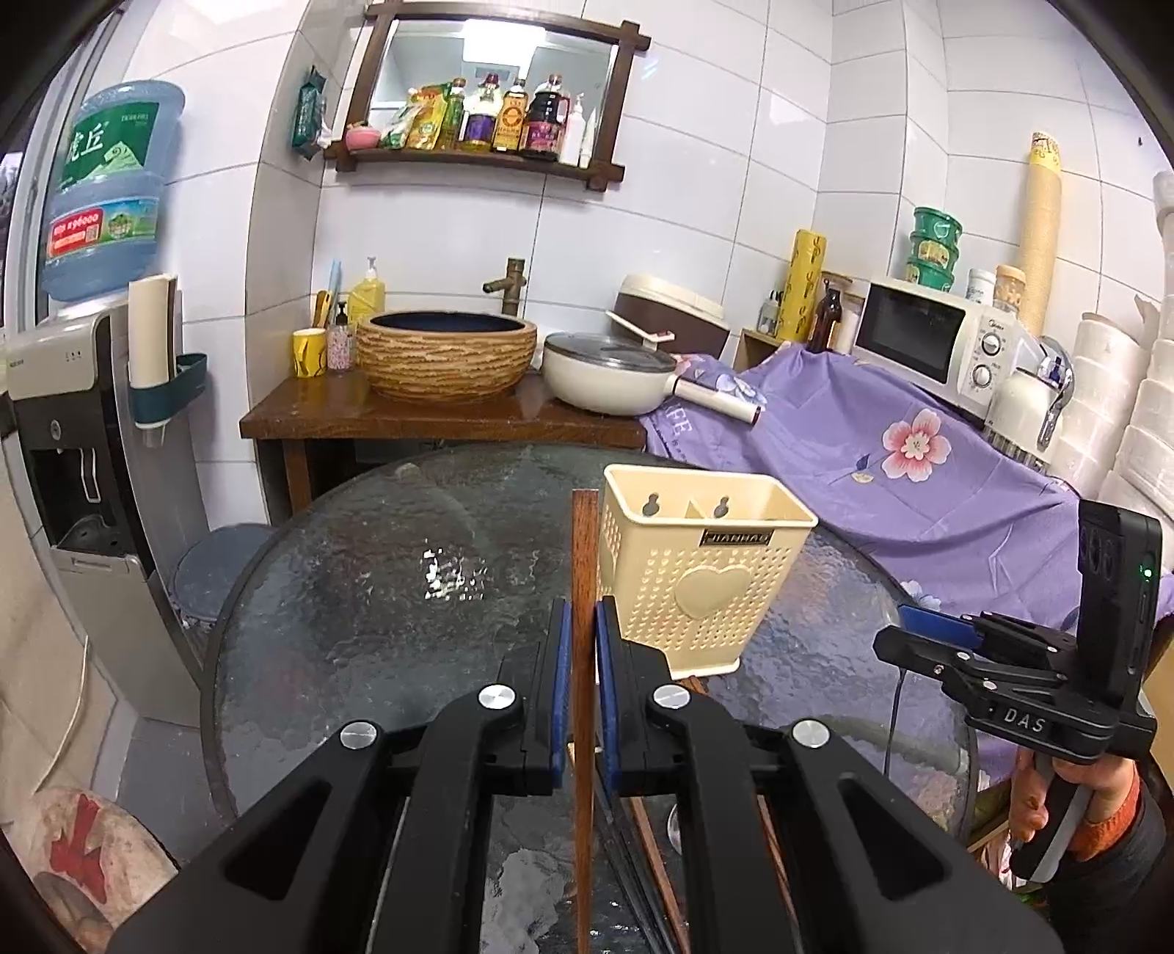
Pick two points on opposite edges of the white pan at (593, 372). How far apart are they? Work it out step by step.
Actual size ≈ 44.4 cm
Edges: (542, 361), (759, 409)
Apparent size = √((759 − 542)² + (409 − 361)²) = 222 px
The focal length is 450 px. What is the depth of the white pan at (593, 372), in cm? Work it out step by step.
Depth = focal length × actual size ÷ apparent size = 450 × 44.4 ÷ 222 = 90.0 cm
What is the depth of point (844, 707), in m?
0.326
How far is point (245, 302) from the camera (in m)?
0.598
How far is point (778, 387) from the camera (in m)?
1.074
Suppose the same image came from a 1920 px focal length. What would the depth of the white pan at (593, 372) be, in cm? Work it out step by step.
Depth = focal length × actual size ÷ apparent size = 1920 × 44.4 ÷ 222 = 384.0 cm
